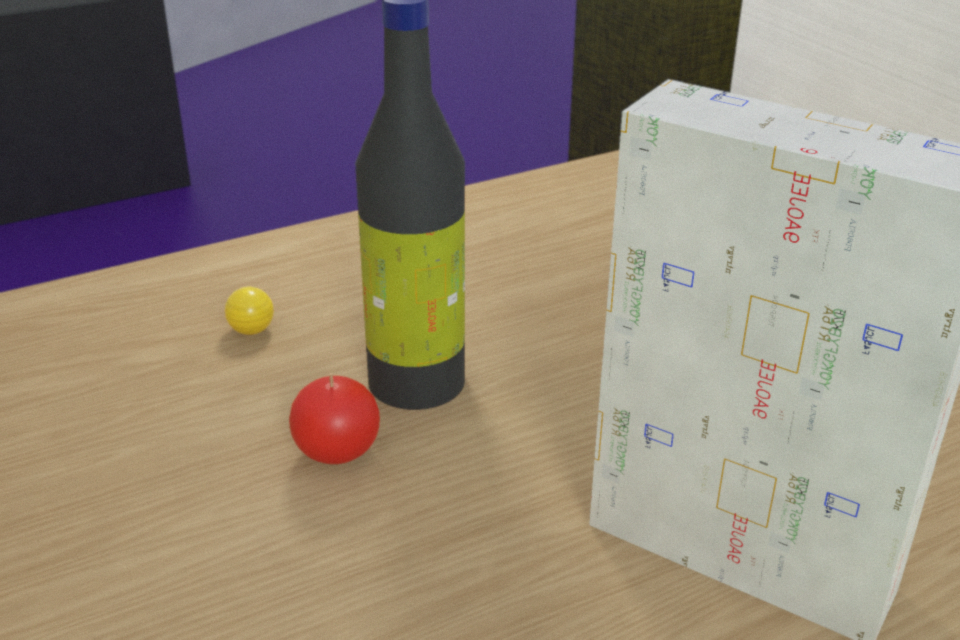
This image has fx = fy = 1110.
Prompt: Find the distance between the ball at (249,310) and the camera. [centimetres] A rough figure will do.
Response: 90

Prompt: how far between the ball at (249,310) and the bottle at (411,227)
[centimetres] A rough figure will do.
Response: 21

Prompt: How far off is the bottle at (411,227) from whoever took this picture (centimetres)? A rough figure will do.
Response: 75

